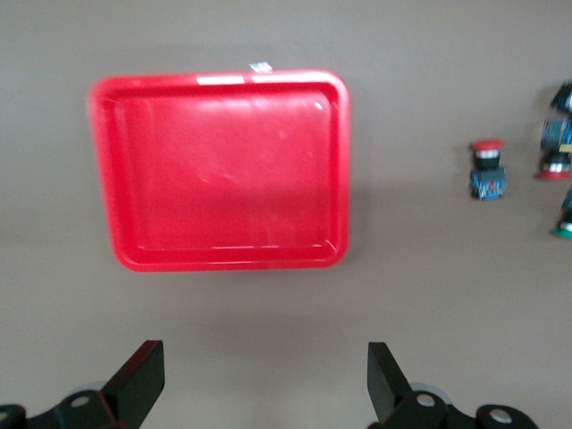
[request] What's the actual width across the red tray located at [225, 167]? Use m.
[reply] That'd be about 0.33 meters.
